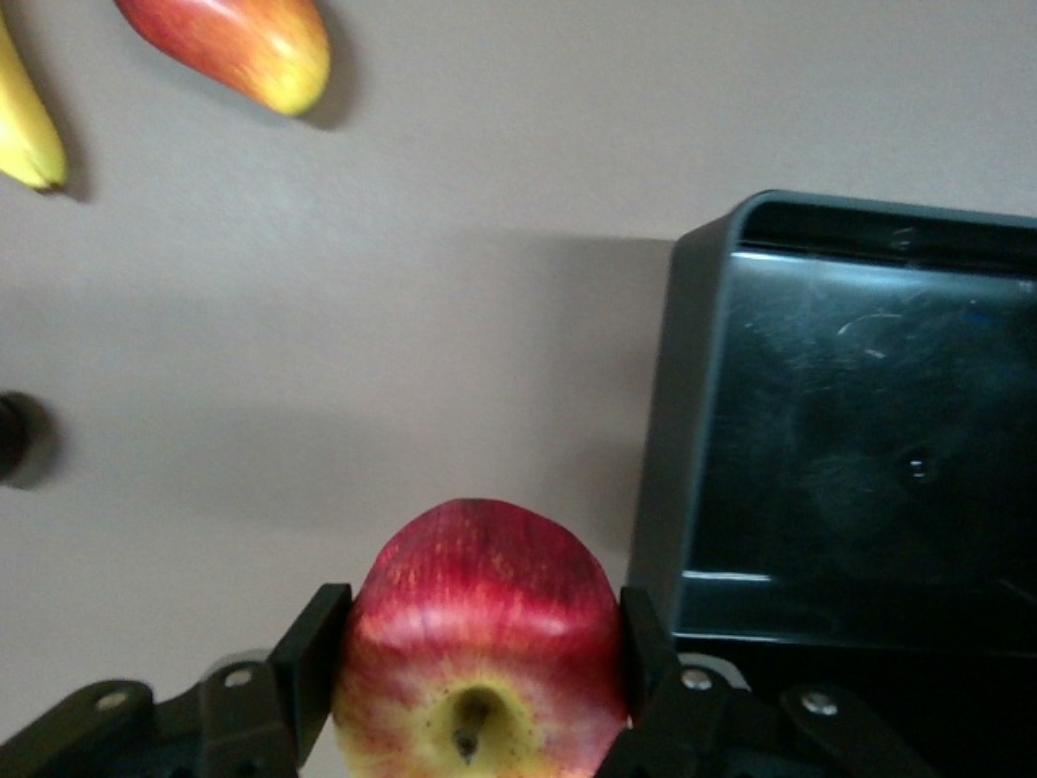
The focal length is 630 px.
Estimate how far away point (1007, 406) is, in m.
0.346
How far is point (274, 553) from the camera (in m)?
0.388
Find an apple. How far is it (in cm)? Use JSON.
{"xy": [480, 671], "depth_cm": 12.3}
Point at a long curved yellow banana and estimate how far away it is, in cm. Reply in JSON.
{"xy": [29, 141], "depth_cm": 32.3}
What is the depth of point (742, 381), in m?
0.352
